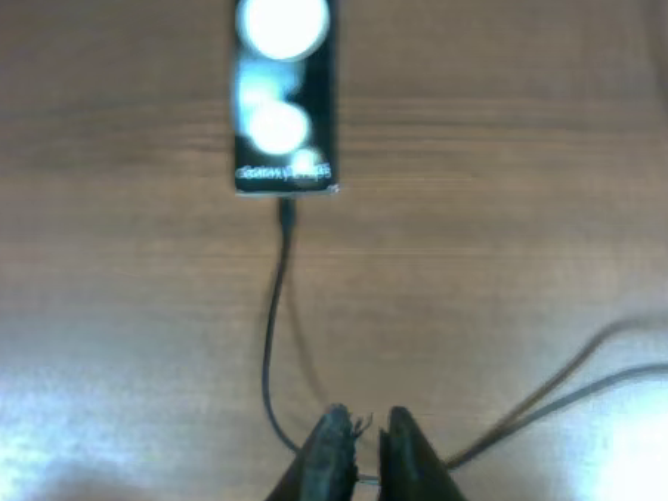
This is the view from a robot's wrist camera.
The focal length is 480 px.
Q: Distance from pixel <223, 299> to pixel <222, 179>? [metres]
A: 0.082 metres
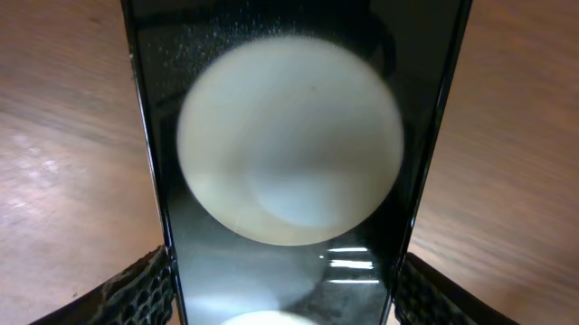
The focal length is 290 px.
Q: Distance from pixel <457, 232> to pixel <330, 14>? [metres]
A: 0.242 metres
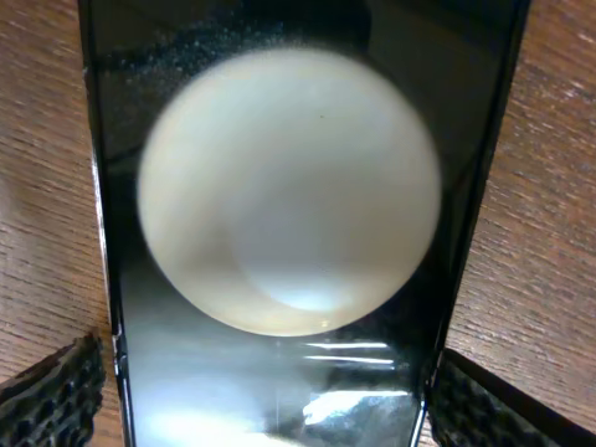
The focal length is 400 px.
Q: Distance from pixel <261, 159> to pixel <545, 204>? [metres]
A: 0.063 metres
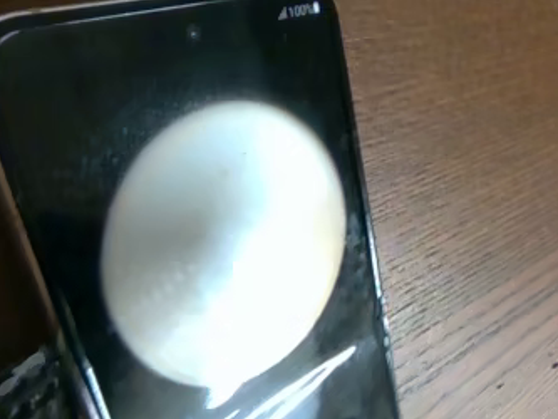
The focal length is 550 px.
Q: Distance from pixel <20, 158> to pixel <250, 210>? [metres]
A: 0.040 metres
